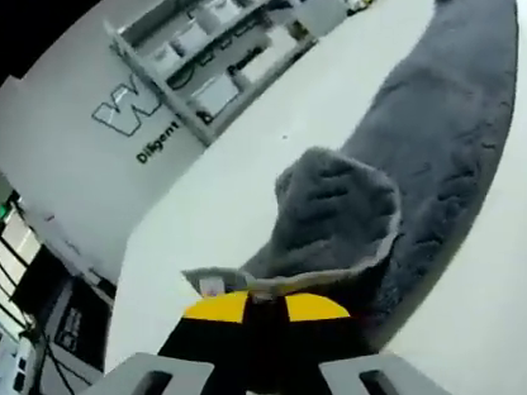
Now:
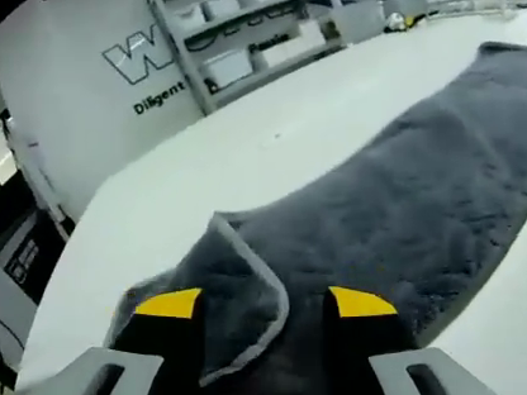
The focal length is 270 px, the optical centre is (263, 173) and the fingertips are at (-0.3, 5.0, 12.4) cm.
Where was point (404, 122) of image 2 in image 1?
[389, 86]
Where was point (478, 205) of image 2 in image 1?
[465, 124]
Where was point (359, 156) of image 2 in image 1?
[363, 124]
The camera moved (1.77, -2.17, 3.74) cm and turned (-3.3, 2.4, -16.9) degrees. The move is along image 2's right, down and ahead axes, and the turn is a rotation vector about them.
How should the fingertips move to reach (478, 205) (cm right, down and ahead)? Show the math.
Same point in image 1: (465, 124)
Lens distortion: too large to triangulate
Depth ≈ 13.2 cm
Right of the camera ≈ 13.9 cm
Down from the camera ≈ 2.1 cm
Offset = (right, down, depth) − fingertips = (13.9, 2.1, 13.2) − (-0.3, 5.0, 12.4) = (14.2, -2.9, 0.8) cm
Would closing now pinch that exact spot? no
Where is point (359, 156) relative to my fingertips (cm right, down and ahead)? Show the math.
Same point in image 1: (363, 124)
Lens distortion: small
With the camera's turn undone = (363, 124) rotated by (3.3, -2.4, 16.9) degrees = (363, 138)
Parallax in y = 138 − 156 = -18 px
Pixels from centre = 138 − 173 = -35 px
Depth = (focal length × move down − pixels from centre × move ahead) / parallax = (270 × (-2.17) − (-35) × 3.74) / (-18) = (-585.9 − (-130.9)) / (-18) = -455 / (-18) = 25.3 cm
Right of the camera ≈ 9.4 cm
Down from the camera ≈ -1.7 cm
Offset = (right, down, depth) − fingertips = (9.4, -1.7, 25.3) − (-0.3, 5.0, 12.4) = (9.7, -6.7, 12.9) cm
Would closing now pinch that exact spot? no
